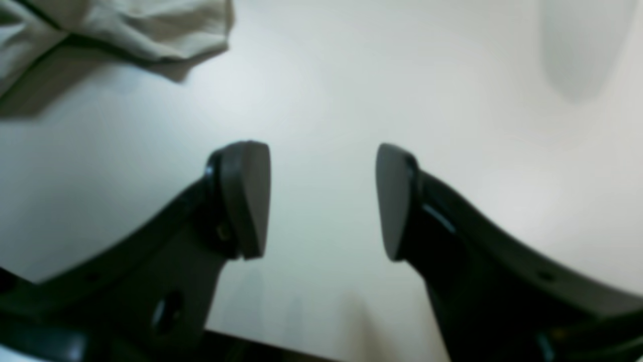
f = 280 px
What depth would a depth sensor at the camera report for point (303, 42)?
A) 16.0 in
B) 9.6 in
B)
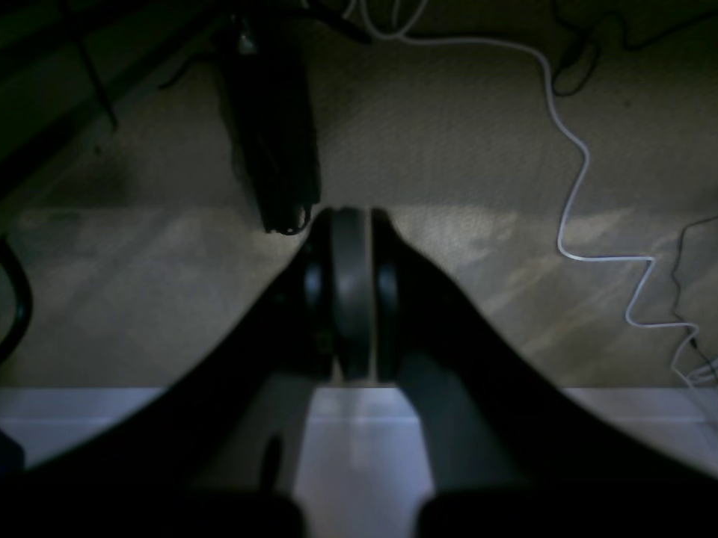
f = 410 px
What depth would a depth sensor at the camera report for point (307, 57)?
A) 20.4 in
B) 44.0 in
A)
